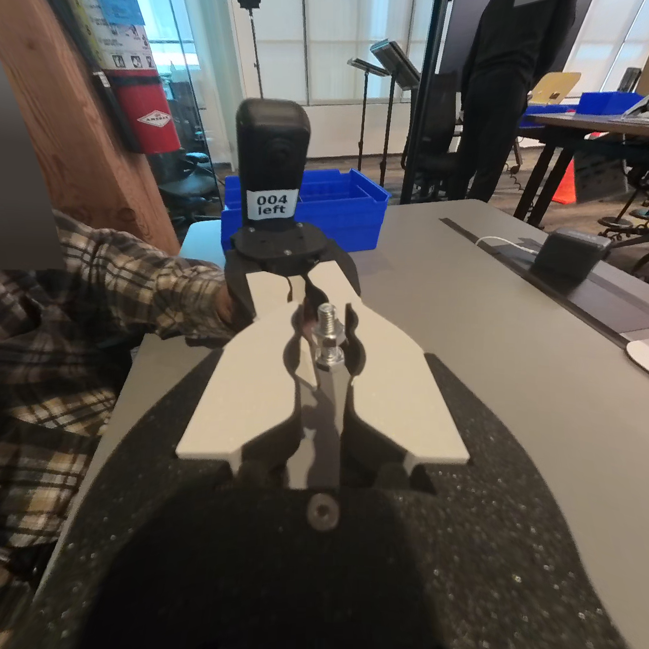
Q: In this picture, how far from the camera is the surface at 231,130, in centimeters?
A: about 378.9 centimeters
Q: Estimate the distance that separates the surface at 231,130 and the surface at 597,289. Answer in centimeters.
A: about 461.4 centimeters
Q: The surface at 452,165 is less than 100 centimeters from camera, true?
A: no
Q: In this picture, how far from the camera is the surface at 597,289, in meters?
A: about 0.423 meters
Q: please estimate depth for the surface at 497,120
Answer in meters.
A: about 1.718 meters
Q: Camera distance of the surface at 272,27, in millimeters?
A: about 3668 millimeters
